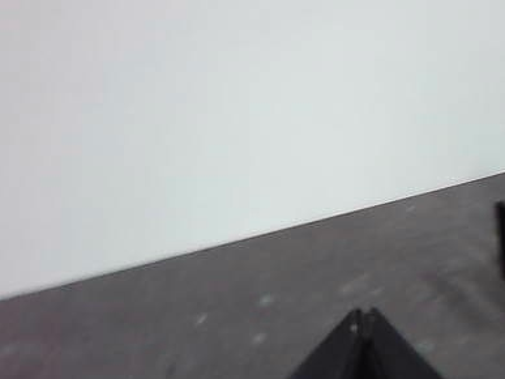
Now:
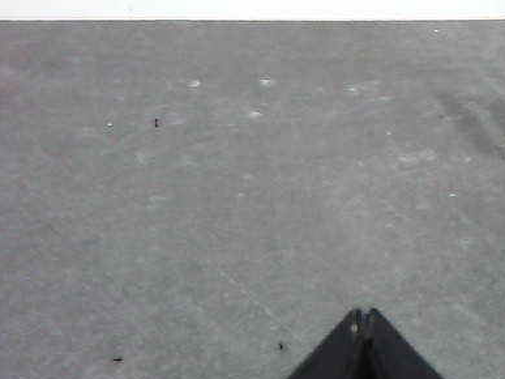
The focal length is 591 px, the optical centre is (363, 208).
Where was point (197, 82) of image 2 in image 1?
[203, 317]
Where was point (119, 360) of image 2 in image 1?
out of view
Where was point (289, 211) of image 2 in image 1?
out of view
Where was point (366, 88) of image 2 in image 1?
[357, 284]
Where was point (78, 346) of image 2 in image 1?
out of view
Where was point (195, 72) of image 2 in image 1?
[200, 307]
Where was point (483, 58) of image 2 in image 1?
[458, 227]
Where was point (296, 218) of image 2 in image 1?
out of view
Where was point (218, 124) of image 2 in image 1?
[228, 359]
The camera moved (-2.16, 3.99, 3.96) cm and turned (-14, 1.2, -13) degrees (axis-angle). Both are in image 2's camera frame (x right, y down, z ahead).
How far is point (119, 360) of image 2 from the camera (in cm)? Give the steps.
Match in image 1: out of view, so can't triangulate
Depth by eye ≈ 26.8 cm
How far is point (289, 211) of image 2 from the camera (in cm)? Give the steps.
Match in image 1: out of view, so can't triangulate
Depth by eye ≈ 37.3 cm
